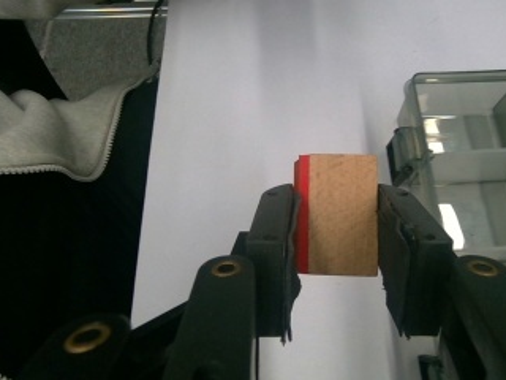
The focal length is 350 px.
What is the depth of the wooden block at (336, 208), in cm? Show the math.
Real span: about 2.9 cm
Endpoints: (336, 155), (336, 274)
Span in pixels = 274 - 155 = 119 px
Depth = focal length * real span / span in pixels = 350 * 2.9 / 119 = 8.5 cm
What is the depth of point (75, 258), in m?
0.247
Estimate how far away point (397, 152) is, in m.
0.190
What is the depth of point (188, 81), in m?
0.236
